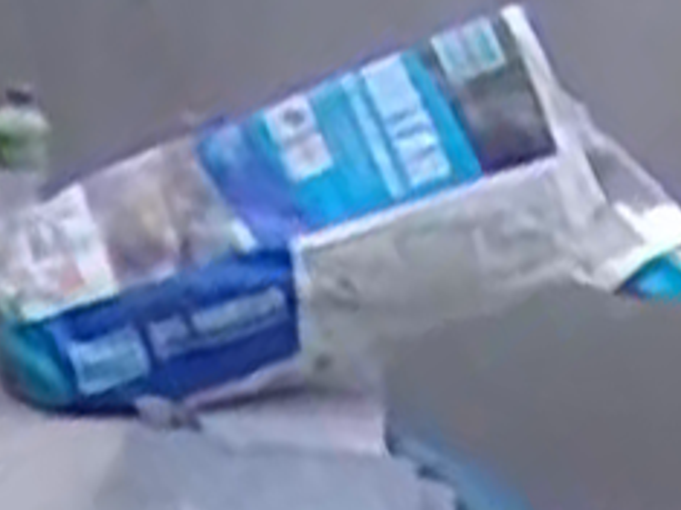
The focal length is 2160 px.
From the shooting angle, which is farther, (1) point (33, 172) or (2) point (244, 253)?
(1) point (33, 172)

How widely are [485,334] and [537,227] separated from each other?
0.304 feet

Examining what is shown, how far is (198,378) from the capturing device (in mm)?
1571

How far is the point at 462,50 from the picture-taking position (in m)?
1.57

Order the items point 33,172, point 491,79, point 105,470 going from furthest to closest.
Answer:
1. point 33,172
2. point 491,79
3. point 105,470

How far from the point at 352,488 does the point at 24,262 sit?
1.020ft

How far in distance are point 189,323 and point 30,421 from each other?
0.14 meters

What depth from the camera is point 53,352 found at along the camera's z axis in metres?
1.54

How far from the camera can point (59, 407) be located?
5.132 feet

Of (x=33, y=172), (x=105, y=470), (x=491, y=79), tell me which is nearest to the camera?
(x=105, y=470)

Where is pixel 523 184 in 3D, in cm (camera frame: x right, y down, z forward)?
(13.1, -5.1, 159.6)

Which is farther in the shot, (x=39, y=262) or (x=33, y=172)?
(x=33, y=172)

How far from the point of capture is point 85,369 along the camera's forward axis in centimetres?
154.7

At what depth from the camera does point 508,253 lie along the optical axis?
1.61m

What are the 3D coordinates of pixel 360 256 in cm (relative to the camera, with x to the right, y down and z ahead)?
(1.4, 0.1, 155.0)

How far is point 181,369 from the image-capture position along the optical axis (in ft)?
5.12

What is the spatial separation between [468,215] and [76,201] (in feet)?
0.94

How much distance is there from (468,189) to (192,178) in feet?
0.67

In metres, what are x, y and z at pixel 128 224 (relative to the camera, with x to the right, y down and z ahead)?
(-0.156, -0.023, 1.595)

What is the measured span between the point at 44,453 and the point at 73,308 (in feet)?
0.38

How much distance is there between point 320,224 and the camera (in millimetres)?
1579

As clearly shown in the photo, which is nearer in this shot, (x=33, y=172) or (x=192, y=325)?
(x=192, y=325)

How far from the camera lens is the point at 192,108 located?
2.10 metres
